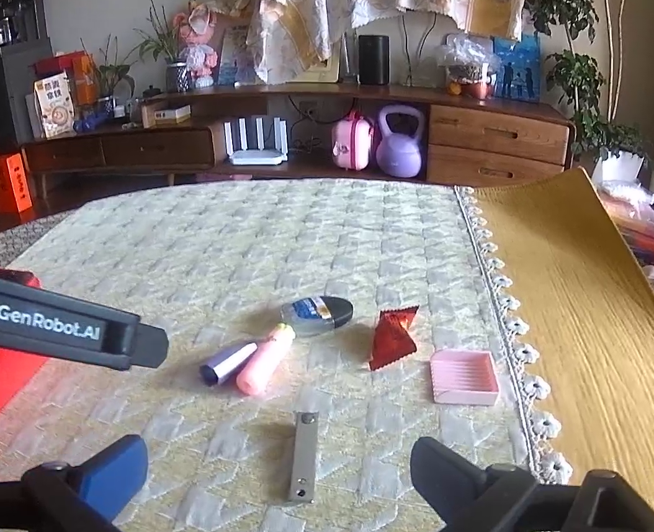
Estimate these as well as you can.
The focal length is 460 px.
<question>If I'm looking through this camera, how far away is the spot at column 575, row 258?</question>
<answer>454 millimeters</answer>
<question>Please determine whether the spot at column 294, row 225 is closer to the camera than the spot at column 507, row 189.</question>
<answer>Yes</answer>
<question>How far is the spot at column 112, row 1 located from the spot at column 575, row 258?</question>
<answer>2352 millimeters</answer>
<question>What's the additional depth of the spot at column 112, row 1 compared with the spot at column 341, row 268?</question>
<answer>1455 millimeters</answer>
<question>Could you check if the spot at column 70, row 177 is closer to the camera than 1600 millimeters?</question>
<answer>No</answer>
